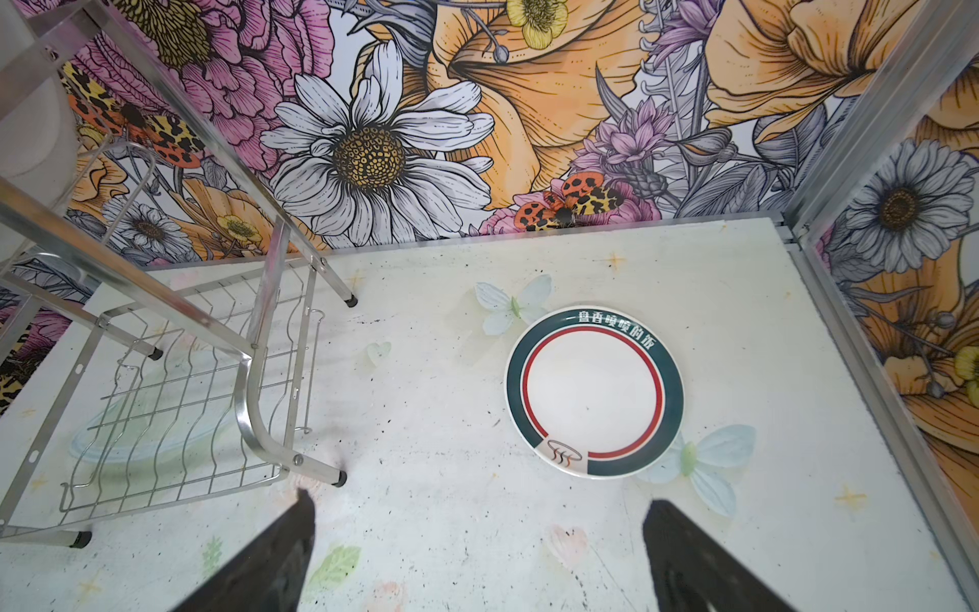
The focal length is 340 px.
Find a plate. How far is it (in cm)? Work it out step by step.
Position in the image: (593, 375)
Endpoints: (530, 445), (658, 339)
Apparent size = sqrt((658 - 530)^2 + (445 - 339)^2) = 166 px
Physical size ≈ 17.7 cm
Depth = focal length * physical size / apparent size = 340 * 17.7 / 166 = 36.3 cm
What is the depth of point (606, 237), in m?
0.480
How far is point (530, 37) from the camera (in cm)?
33.7
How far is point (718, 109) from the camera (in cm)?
38.1
